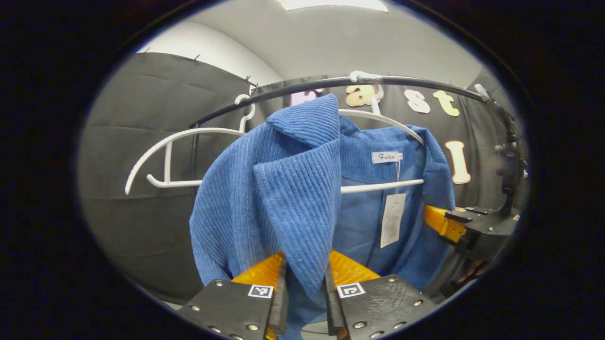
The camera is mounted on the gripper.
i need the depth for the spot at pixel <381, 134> 23.1 cm
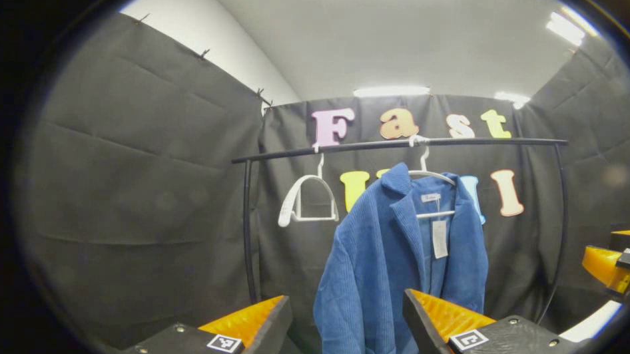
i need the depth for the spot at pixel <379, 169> 125.4 cm
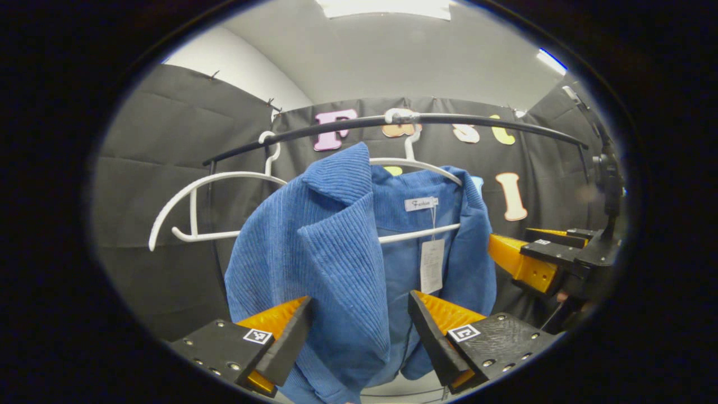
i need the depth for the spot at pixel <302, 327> 10.2 cm
